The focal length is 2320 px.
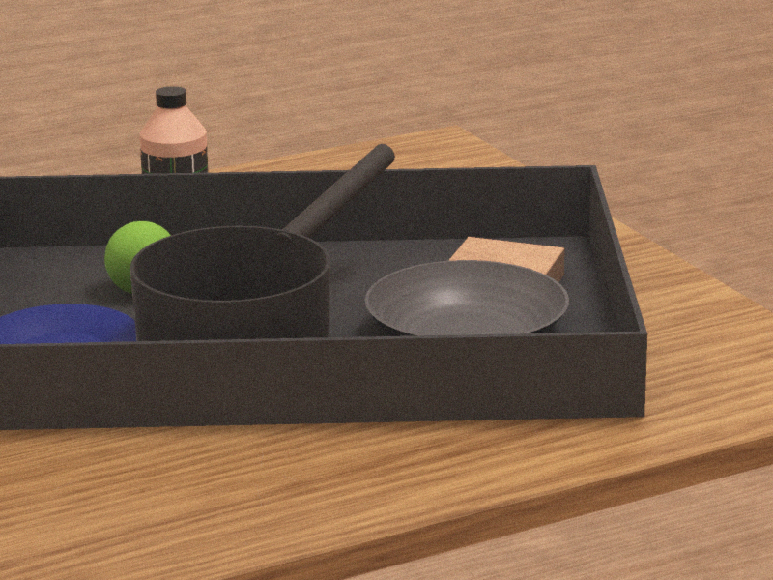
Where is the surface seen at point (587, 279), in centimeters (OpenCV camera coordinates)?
(18.9, -0.9, 217.1)

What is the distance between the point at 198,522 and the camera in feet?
5.755

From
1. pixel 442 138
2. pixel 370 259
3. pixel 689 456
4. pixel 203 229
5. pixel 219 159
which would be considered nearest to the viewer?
pixel 689 456

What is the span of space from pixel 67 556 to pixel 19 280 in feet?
1.740

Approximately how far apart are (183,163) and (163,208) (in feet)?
0.161

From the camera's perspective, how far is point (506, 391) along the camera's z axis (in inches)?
74.75

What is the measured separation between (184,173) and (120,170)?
267.1cm

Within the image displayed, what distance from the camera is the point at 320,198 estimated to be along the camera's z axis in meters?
2.080

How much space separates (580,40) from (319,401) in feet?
12.818

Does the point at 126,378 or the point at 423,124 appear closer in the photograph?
the point at 126,378

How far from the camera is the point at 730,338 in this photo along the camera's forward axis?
2052 mm

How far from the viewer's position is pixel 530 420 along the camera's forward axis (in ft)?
6.254

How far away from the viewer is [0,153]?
4.993 metres

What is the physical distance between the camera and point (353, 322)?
2087mm

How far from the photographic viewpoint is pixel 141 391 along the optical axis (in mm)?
1891

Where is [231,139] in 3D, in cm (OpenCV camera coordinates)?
(-33.8, -32.8, 505.6)

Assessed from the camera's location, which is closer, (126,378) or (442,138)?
(126,378)
